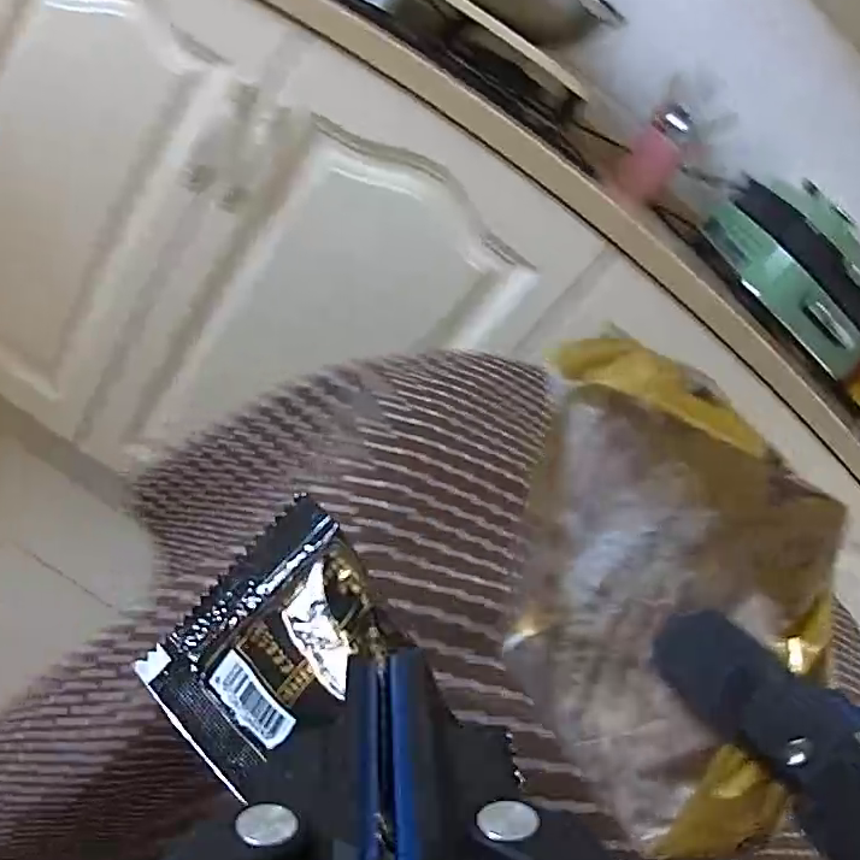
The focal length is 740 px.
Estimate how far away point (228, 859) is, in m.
0.072
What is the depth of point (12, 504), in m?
0.997
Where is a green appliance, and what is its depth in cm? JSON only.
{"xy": [787, 246], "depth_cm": 84.8}
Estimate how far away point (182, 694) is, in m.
0.125
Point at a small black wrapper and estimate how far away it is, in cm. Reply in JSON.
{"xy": [251, 670], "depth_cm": 13.0}
